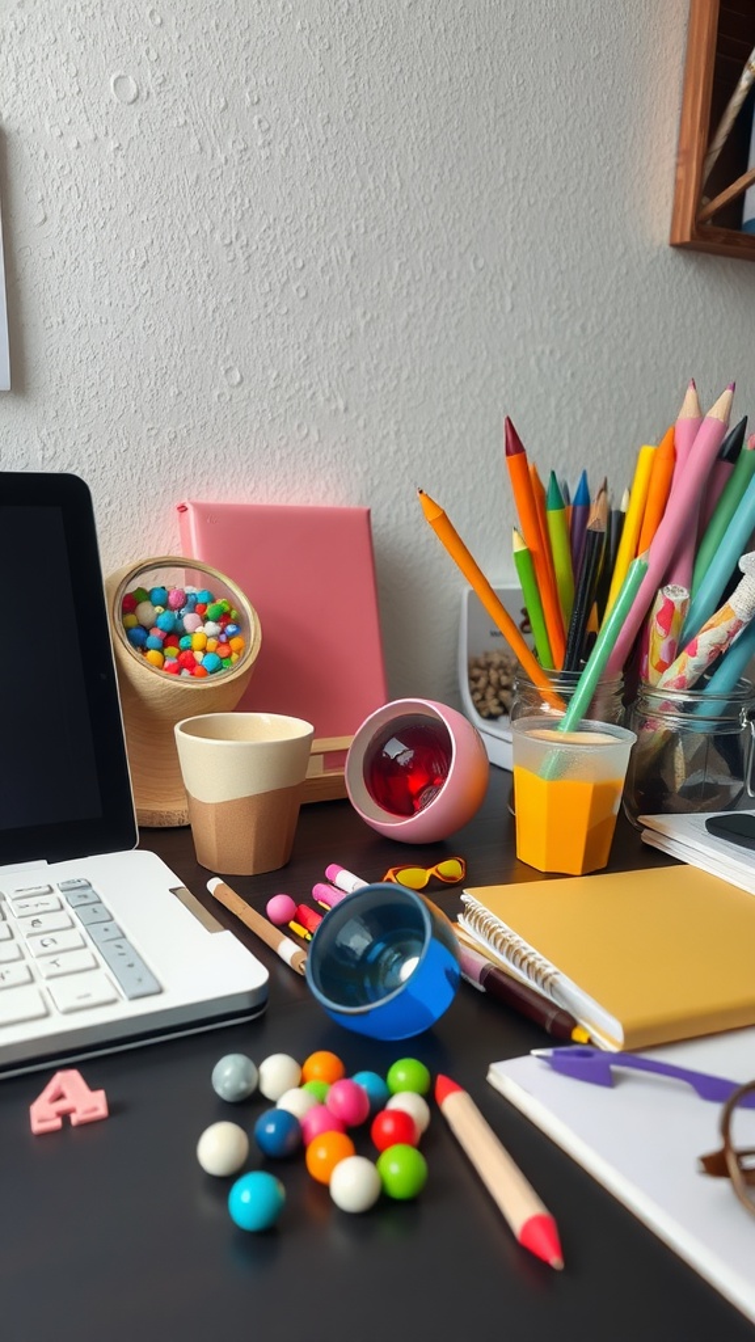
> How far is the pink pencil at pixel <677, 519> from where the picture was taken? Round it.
approx. 25 in
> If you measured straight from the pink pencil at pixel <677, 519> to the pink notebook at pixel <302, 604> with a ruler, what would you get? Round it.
approx. 7 in
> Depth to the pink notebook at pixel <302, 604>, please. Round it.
approx. 27 in
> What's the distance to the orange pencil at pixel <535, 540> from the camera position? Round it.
approx. 26 in
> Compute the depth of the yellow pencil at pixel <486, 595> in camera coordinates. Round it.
approx. 25 in
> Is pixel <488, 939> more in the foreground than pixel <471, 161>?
yes
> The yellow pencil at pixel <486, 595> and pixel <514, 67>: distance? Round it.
approx. 12 in
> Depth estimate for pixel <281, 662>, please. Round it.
approx. 27 in
